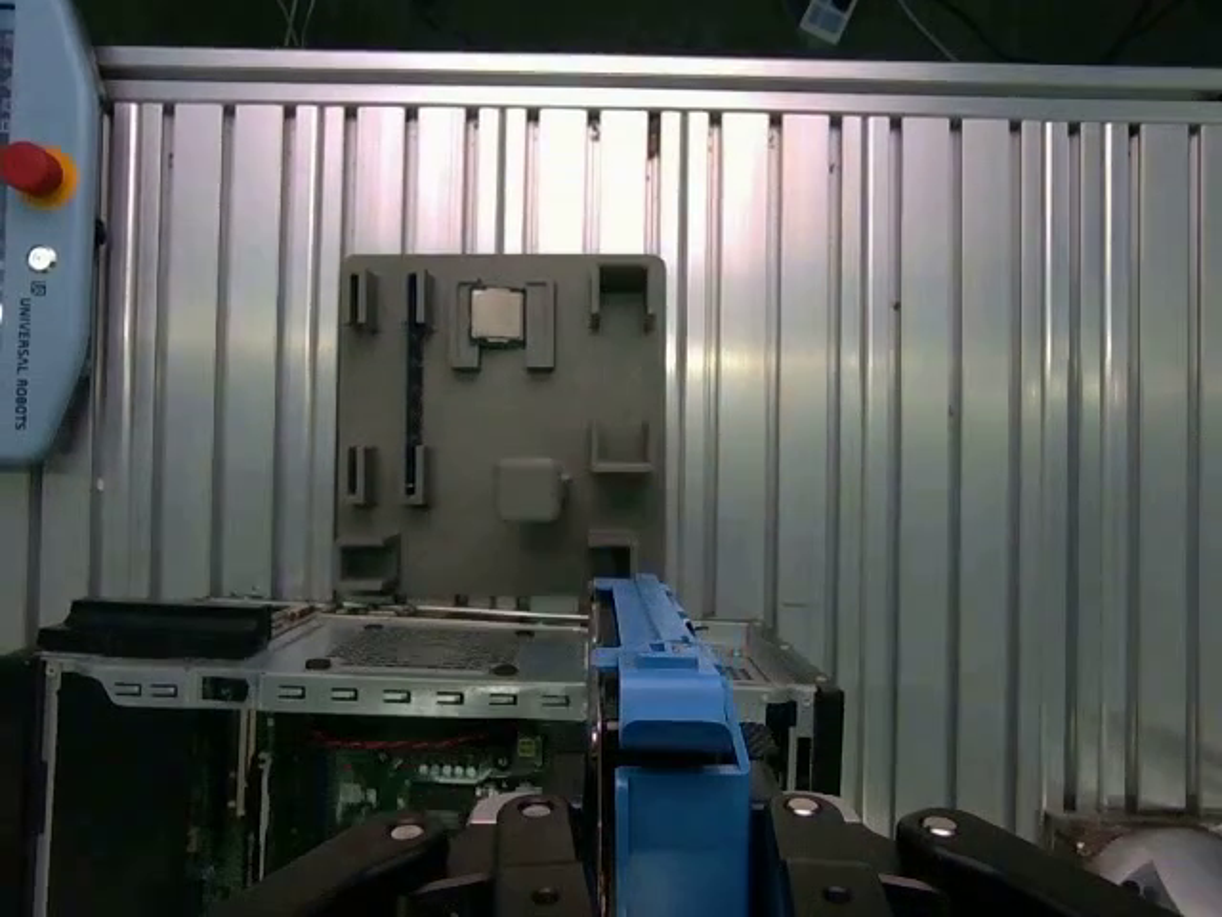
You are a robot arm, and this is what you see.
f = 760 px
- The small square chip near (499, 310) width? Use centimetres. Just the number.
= 3.3
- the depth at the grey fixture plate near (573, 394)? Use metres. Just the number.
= 0.483
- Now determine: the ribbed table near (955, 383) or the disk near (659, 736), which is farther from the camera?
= ribbed table
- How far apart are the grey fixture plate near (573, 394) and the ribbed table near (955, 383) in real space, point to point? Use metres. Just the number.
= 0.252
